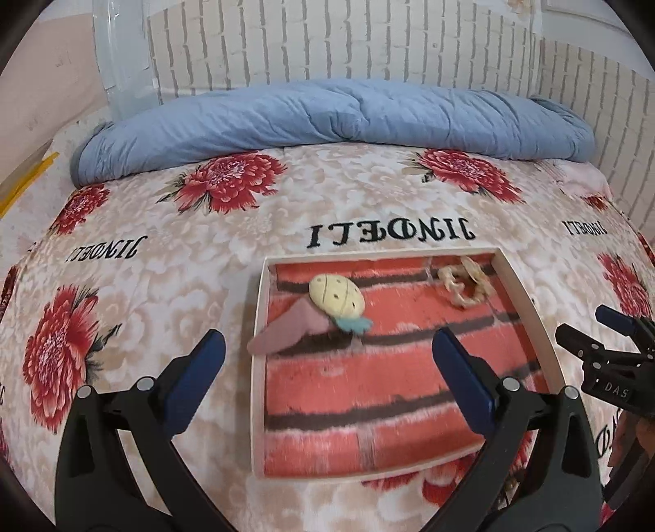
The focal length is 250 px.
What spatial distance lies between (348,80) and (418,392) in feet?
2.718

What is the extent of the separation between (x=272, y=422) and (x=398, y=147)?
0.663 meters

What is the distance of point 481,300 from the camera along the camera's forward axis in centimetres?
27.9

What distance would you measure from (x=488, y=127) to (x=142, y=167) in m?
1.039

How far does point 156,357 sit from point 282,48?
104.1 cm

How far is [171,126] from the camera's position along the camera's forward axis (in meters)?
0.539

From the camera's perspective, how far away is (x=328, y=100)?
56.4 cm

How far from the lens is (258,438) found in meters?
0.168

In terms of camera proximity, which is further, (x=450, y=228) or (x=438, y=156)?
(x=438, y=156)

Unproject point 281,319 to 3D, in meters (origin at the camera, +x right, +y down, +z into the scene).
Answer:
(-0.044, 0.056, 0.231)

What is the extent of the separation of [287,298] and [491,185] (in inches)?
20.73

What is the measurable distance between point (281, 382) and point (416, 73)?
1.149 metres

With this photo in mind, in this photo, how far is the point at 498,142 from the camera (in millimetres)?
574

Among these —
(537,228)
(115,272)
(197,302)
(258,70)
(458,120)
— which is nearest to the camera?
(197,302)

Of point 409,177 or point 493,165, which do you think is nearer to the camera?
point 409,177

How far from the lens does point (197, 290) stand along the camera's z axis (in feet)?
0.979

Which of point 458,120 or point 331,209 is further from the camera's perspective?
point 458,120

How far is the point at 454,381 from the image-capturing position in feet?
0.279

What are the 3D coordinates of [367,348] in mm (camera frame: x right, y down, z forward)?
(42, 90, 248)

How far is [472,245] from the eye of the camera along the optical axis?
1.176 feet

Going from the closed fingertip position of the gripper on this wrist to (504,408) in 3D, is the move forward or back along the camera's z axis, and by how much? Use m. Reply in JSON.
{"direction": "back", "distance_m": 0.076}

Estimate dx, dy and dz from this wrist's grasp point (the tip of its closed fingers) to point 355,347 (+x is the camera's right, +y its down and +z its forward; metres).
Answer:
(0.029, 0.055, 0.119)

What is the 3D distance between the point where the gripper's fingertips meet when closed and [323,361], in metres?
0.127

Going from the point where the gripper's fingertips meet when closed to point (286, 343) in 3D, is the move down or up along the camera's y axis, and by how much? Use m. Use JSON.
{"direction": "down", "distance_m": 0.042}

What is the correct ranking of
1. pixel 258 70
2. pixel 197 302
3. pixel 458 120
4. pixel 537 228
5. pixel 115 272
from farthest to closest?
1. pixel 258 70
2. pixel 458 120
3. pixel 537 228
4. pixel 115 272
5. pixel 197 302

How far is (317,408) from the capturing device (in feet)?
0.675

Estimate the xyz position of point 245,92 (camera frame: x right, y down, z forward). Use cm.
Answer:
(-25.3, -52.0, 62.9)
